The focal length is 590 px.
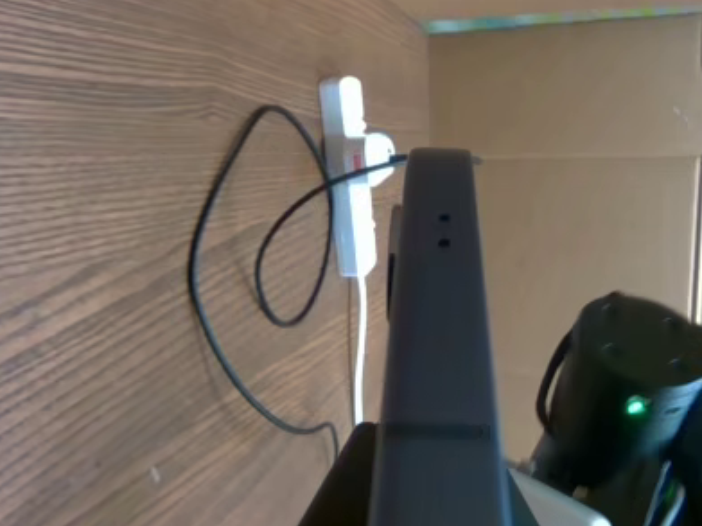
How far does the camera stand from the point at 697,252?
0.878 m

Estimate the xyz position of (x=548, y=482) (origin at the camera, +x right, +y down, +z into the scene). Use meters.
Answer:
(0.091, 0.101, 0.263)

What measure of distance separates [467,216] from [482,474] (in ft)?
0.160

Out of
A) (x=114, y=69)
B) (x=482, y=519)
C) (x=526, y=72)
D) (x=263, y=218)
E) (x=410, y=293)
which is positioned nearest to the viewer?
(x=482, y=519)

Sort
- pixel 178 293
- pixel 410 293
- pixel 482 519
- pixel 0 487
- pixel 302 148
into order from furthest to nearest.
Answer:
pixel 302 148 > pixel 178 293 > pixel 0 487 > pixel 410 293 > pixel 482 519

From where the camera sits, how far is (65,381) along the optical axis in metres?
0.304

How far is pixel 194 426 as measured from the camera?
40.2cm

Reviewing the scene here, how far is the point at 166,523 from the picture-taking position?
37.5 cm

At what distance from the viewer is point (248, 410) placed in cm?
46.5

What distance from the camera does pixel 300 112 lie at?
21.15 inches

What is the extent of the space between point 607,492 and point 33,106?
0.307 m

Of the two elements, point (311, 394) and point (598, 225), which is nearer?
point (311, 394)

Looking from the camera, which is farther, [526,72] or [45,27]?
[526,72]

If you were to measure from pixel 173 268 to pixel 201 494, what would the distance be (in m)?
0.158

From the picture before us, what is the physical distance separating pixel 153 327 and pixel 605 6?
765mm

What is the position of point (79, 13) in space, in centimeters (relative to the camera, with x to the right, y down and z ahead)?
(-13.7, -12.7, 30.4)

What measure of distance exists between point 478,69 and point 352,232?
0.487m

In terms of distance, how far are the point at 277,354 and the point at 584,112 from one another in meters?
0.667

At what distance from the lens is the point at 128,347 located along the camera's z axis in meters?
0.342

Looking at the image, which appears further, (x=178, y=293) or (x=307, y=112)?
(x=307, y=112)

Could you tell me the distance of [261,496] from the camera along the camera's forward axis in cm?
48.5

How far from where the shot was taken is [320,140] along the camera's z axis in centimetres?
57.5

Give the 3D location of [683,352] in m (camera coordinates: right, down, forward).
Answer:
(0.139, 0.038, 0.233)
